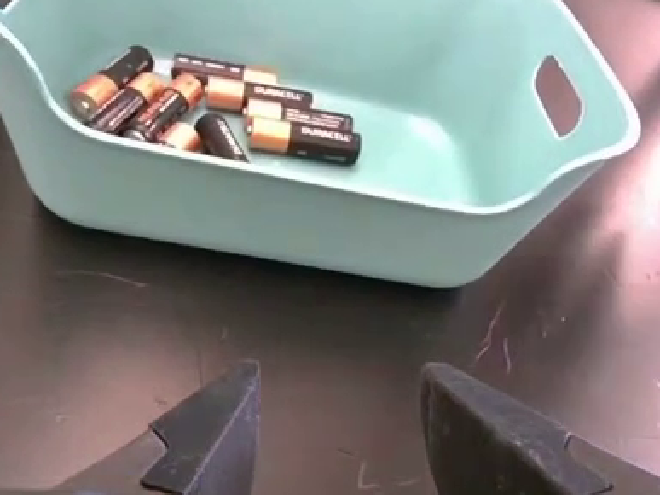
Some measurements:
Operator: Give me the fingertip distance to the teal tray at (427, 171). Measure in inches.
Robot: 8
